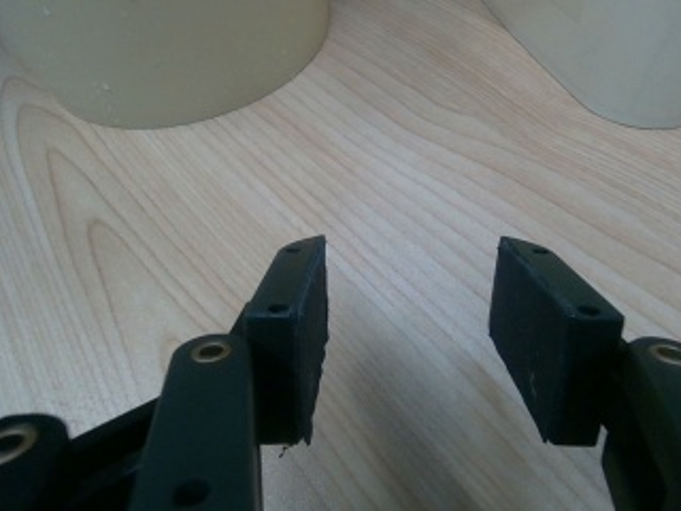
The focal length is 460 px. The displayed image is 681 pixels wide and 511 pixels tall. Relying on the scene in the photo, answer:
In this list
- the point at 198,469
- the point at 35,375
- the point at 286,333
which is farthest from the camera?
the point at 35,375

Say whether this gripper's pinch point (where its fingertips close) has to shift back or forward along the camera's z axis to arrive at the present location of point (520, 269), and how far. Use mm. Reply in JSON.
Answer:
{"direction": "back", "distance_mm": 27}

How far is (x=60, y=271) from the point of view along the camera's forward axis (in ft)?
0.501

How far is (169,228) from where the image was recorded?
0.518 feet

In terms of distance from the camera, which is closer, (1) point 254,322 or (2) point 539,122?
(1) point 254,322

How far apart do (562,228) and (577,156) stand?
34 mm

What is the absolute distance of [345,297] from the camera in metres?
0.134

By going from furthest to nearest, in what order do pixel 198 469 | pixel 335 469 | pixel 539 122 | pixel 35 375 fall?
pixel 539 122, pixel 35 375, pixel 335 469, pixel 198 469

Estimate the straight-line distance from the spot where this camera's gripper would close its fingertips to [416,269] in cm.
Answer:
2.6

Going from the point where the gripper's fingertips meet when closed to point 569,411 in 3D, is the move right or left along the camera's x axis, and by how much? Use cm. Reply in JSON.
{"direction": "right", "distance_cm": 2.2}

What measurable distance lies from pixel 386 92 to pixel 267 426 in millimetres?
149

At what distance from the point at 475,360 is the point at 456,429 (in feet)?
0.060

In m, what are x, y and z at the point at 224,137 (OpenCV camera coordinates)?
(-0.045, -0.046, 0.182)

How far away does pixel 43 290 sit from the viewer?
0.489 feet

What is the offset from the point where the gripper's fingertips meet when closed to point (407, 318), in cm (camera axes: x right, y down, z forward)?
(0.4, 1.1, 1.6)

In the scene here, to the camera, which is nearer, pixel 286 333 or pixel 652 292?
pixel 286 333

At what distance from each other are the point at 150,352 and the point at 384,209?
8.2 centimetres

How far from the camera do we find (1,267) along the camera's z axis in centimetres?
15.7

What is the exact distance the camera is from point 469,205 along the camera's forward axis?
14.8 centimetres

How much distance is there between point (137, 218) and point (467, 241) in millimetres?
111

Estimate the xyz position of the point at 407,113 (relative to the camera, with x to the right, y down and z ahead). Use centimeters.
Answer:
(2.6, -5.5, 17.8)

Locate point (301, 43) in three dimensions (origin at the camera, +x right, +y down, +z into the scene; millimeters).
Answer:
(-16, -89, 196)

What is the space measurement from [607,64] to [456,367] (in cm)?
11.7

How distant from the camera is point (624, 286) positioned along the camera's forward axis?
12.5 centimetres

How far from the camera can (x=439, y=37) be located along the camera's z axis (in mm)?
206

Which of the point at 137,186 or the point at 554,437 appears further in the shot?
the point at 137,186

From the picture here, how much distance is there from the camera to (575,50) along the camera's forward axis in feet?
0.533
